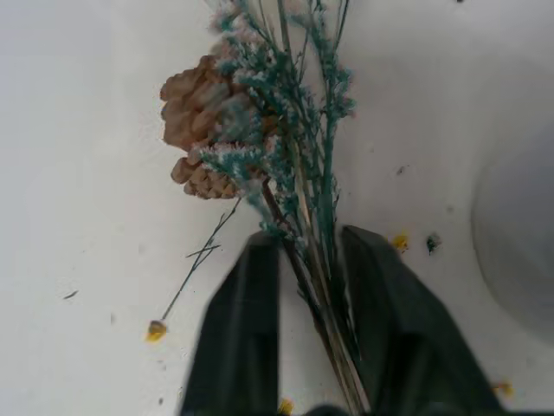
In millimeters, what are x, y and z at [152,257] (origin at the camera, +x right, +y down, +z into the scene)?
(-43, 17, 119)

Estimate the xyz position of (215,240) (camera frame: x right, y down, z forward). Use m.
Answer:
(-0.021, 0.010, 0.116)

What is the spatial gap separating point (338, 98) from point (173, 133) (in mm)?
50

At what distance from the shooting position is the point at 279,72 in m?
0.095

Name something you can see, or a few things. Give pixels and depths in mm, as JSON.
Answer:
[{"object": "small dried bouquet", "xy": [259, 146], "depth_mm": 93}]

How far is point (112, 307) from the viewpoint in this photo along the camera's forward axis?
11.8cm

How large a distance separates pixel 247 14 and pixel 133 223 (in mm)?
79

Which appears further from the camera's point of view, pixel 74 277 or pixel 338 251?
pixel 74 277

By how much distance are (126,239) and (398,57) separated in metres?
0.116

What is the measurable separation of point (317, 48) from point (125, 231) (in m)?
0.091

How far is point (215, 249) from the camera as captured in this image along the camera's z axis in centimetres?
11.6

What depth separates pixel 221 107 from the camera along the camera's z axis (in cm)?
9.3

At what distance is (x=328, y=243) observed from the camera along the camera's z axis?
99mm

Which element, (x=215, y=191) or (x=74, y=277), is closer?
(x=215, y=191)

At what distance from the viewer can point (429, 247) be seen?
11.2cm

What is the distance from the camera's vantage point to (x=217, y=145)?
94 millimetres

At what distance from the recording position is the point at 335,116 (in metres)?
0.102
